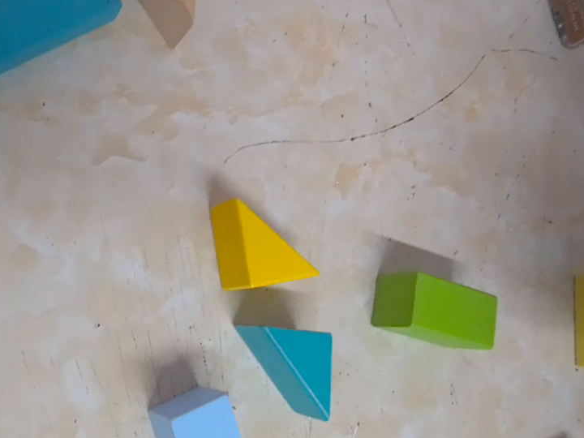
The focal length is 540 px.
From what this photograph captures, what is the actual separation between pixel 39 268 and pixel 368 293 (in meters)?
0.190

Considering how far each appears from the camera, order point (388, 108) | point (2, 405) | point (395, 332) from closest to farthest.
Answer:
point (2, 405)
point (395, 332)
point (388, 108)

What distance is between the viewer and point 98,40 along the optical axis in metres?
0.264

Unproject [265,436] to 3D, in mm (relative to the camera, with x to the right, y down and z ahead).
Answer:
(-14, 107, 282)

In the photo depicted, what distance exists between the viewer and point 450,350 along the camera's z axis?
0.367m

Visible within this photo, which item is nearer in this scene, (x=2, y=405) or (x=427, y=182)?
(x=2, y=405)

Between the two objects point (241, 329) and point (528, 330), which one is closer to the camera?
point (241, 329)

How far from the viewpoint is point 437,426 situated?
0.351 m

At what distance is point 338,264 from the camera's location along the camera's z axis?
32.7 centimetres

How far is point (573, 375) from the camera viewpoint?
427 mm

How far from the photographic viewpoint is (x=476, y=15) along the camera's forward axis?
424 mm

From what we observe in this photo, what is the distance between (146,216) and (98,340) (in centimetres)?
6.2

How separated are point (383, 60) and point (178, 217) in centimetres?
16.9

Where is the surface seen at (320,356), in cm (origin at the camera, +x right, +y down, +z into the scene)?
(1.2, 6.4, 27.4)

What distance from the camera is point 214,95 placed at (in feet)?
0.976

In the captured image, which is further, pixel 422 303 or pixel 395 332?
pixel 395 332

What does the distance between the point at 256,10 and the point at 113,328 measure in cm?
18.4

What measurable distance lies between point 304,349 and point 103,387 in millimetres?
98

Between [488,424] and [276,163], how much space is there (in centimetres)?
20.7

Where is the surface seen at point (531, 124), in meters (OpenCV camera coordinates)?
(0.154, -0.056, 0.440)

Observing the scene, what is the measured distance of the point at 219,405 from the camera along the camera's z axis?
0.238 metres

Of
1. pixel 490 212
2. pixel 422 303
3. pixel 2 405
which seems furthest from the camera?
pixel 490 212

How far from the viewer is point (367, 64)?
0.362 metres
